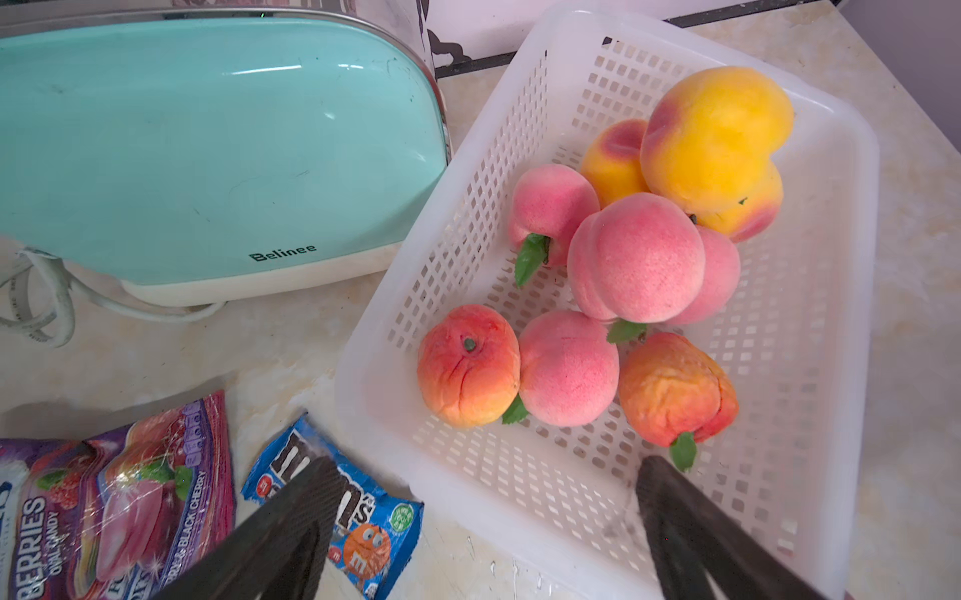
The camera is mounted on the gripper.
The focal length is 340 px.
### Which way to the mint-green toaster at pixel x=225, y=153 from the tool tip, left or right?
Left

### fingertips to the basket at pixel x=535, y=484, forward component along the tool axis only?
Approximately 68mm

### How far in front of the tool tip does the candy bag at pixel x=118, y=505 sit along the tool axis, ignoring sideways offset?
Approximately 68mm

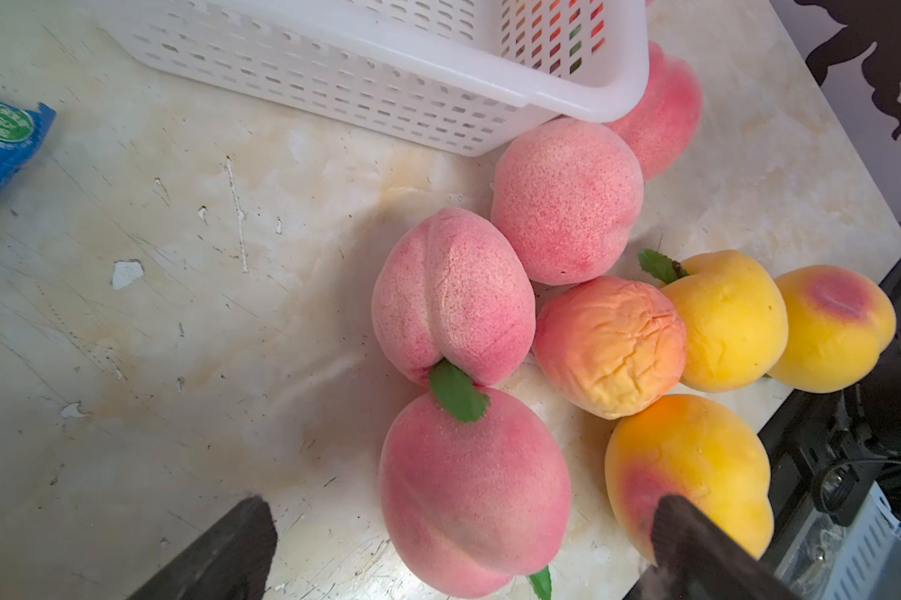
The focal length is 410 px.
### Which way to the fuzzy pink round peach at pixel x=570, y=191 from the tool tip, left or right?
Right

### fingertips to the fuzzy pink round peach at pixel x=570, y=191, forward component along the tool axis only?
Approximately 126mm

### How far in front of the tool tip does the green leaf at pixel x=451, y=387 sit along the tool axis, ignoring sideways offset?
Approximately 62mm

